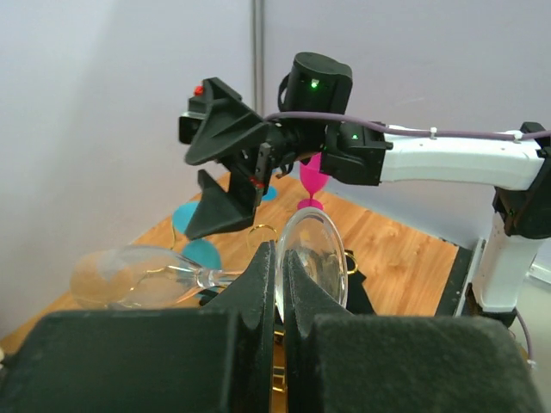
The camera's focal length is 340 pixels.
Question: How far away from the viewer does the spot at pixel (x=232, y=198) sit, in inches?
Answer: 15.6 in.

Question: Quick one: depth of the spot at pixel (x=204, y=185), in inches?
Answer: 15.8 in.

Question: From the viewpoint of this shot, is the spot at pixel (x=178, y=20) under 60 in away? Answer yes or no.
Answer: Yes.

